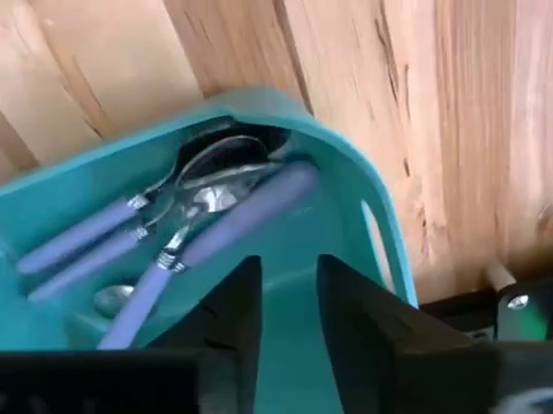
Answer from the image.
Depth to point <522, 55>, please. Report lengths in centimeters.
Close to 16.4 cm.
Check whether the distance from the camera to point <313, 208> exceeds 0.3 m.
nope
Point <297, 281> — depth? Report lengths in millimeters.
It's 222 mm away.
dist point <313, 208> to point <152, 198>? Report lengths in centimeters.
Just about 8.2 cm.
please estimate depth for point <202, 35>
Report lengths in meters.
0.149 m from the camera.
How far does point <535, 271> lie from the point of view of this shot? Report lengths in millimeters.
Point <535, 271> sits about 237 mm away.
